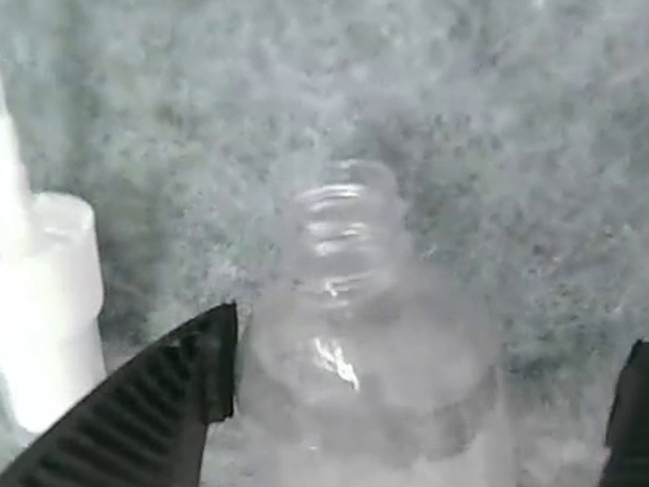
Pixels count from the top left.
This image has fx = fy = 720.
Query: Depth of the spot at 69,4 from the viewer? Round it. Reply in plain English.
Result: The spot at 69,4 sits about 11 centimetres away.
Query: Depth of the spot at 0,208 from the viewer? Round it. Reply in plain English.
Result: The spot at 0,208 sits about 11 centimetres away.
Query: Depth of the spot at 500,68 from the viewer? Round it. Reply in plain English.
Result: The spot at 500,68 sits about 12 centimetres away.
